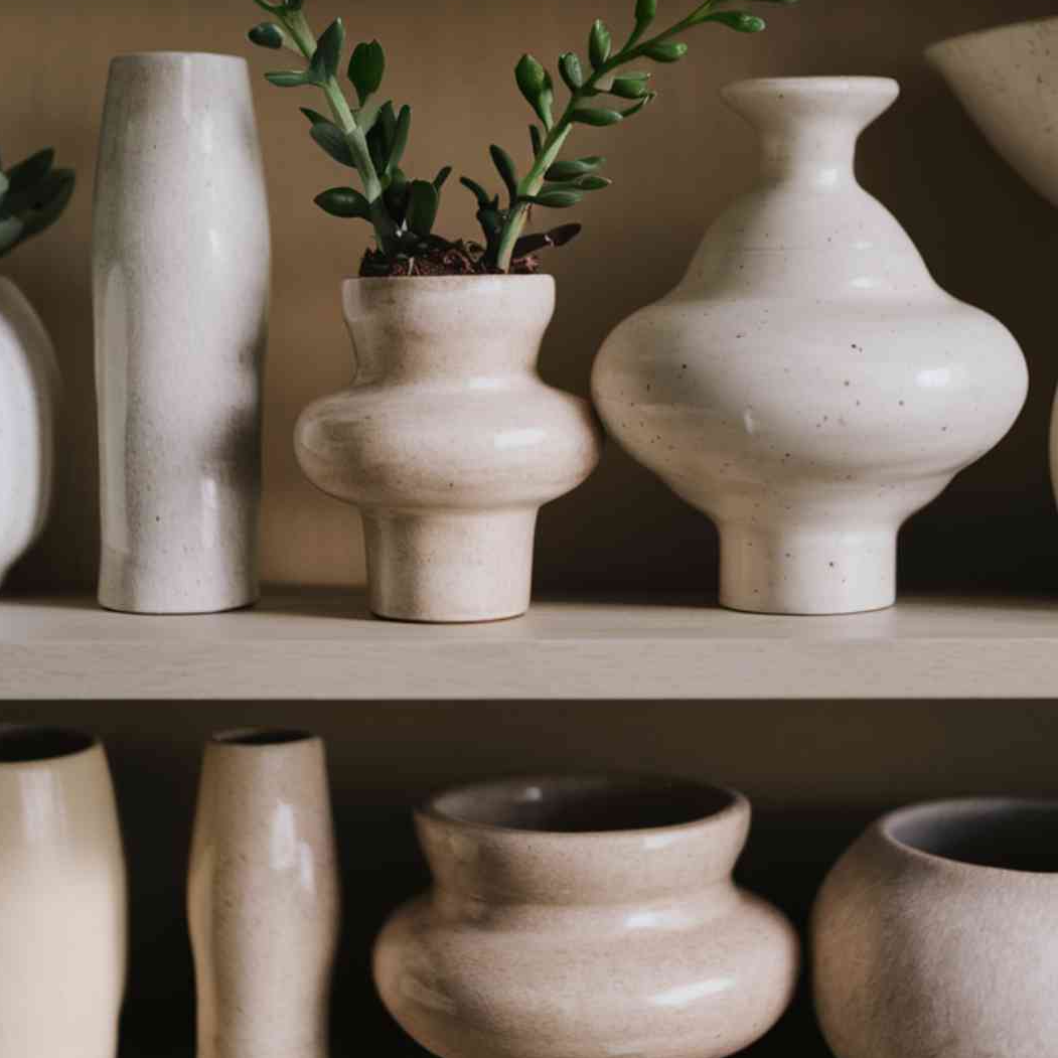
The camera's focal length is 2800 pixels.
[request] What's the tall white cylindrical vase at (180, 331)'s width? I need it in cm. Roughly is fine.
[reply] 6cm
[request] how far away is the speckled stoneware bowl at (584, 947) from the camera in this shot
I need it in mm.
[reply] 979mm
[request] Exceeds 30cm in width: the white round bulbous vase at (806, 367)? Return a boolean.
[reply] False
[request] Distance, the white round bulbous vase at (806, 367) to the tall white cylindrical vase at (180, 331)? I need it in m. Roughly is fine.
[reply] 0.23m
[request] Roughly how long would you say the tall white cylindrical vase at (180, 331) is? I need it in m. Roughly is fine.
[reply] 0.20m
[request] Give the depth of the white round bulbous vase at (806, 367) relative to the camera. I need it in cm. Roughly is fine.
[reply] 98cm
